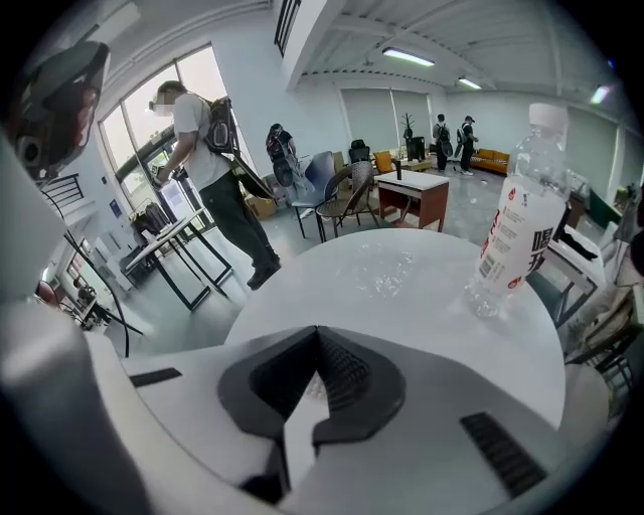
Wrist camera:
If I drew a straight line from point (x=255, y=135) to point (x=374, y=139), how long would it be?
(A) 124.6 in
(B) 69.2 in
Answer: A
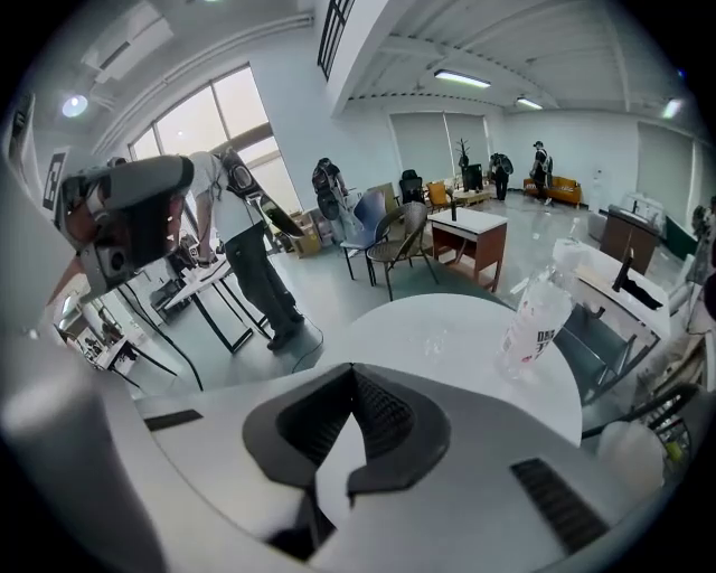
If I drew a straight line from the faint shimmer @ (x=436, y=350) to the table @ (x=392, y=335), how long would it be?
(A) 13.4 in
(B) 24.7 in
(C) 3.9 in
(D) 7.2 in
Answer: C
